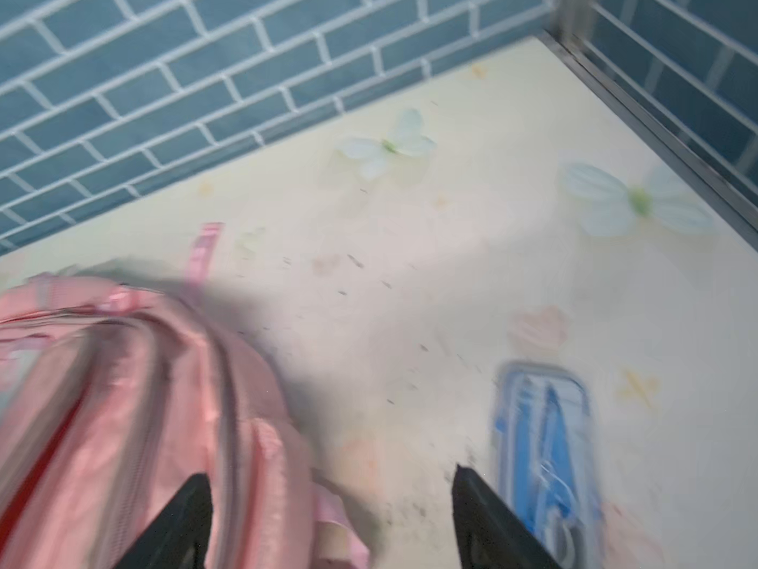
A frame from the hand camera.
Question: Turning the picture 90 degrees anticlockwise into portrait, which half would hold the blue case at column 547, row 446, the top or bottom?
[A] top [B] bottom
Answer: [A] top

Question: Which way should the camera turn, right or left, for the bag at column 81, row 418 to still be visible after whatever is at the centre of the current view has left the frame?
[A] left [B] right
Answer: [A] left

